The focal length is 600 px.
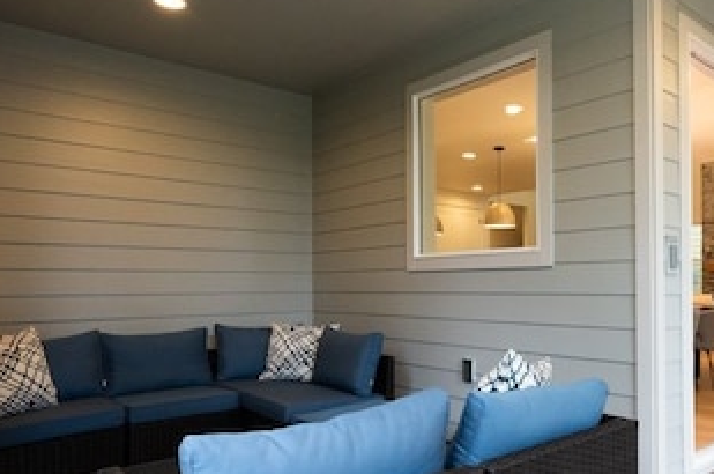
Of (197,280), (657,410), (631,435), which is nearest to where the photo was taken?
(631,435)

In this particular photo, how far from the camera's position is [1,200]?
4.52 metres

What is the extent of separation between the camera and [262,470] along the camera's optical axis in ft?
4.29

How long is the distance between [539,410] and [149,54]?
422 cm

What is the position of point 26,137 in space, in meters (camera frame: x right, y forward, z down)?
(-2.06, 4.61, -0.63)

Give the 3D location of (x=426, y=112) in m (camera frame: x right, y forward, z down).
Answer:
(0.56, 4.49, -0.91)

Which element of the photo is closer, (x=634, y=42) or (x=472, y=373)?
(x=634, y=42)

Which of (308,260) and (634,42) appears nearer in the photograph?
(634,42)

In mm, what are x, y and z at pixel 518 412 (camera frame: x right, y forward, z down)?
(482, 1679, 520)

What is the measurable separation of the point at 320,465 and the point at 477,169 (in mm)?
7525

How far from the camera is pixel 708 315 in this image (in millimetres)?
5122

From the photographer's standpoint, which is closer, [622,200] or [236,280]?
[622,200]

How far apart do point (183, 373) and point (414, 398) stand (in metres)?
3.14

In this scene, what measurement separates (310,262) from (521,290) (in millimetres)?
2555

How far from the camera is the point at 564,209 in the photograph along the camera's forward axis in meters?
3.21

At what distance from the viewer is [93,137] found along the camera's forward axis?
15.8 ft

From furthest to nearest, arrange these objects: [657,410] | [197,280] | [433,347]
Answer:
[197,280], [433,347], [657,410]

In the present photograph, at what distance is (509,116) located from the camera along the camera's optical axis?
583 centimetres

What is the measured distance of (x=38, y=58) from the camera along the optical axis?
467 centimetres

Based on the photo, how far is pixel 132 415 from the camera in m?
3.76

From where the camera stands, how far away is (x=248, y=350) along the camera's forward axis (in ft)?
15.2

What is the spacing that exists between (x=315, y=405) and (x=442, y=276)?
1.21 meters

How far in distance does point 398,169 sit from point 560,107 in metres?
1.54
